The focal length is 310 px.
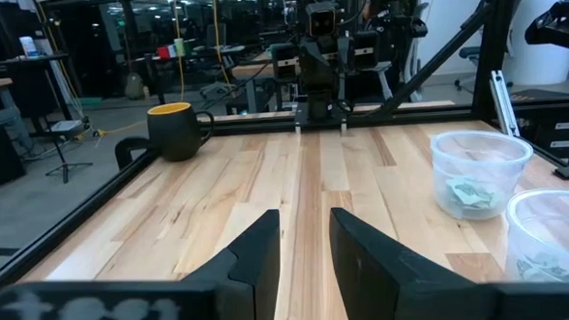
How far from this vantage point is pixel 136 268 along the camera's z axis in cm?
35.9

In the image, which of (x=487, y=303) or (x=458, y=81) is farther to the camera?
(x=458, y=81)

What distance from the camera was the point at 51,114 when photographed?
3.547 m

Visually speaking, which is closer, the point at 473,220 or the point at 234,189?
the point at 473,220

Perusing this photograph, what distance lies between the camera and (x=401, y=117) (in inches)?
28.96

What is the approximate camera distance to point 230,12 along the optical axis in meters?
3.629

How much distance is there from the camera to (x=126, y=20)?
396.5 centimetres

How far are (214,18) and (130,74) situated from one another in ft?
4.766

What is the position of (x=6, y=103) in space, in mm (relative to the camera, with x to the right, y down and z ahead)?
(-2611, -527, 2879)

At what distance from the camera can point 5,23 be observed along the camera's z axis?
10.638 ft

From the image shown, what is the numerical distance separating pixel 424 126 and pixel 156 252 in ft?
1.995

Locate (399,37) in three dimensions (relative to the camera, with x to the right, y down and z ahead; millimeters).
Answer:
(650, -698, 1802)

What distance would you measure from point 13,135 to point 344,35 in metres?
3.849

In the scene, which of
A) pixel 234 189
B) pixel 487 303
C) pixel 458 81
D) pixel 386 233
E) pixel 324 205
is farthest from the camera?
pixel 458 81

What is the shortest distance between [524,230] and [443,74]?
433.8 cm

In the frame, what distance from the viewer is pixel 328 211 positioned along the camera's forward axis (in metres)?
0.436

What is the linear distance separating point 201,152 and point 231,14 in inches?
134.03

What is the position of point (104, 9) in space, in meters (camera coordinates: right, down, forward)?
(-2.311, -1.941, 4.006)

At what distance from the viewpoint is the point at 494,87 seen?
666 mm

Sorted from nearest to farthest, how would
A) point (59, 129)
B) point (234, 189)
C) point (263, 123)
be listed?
point (234, 189), point (263, 123), point (59, 129)

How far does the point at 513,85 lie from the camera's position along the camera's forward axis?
358.0 centimetres

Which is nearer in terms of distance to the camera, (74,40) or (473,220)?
(473,220)

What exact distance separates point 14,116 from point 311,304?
3.684m
